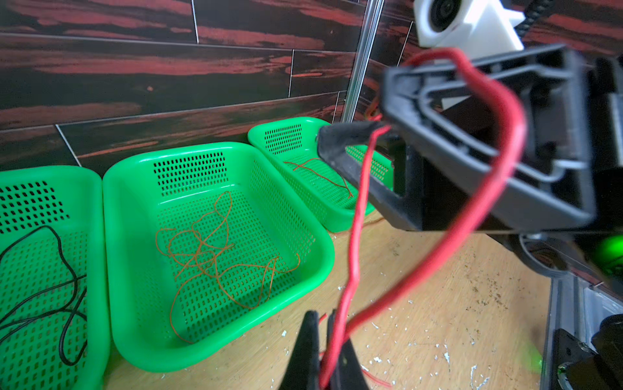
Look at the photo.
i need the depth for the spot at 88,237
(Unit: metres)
about 0.278 metres
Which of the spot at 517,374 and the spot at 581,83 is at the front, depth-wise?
the spot at 581,83
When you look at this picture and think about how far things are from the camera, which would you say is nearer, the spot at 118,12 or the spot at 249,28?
the spot at 118,12
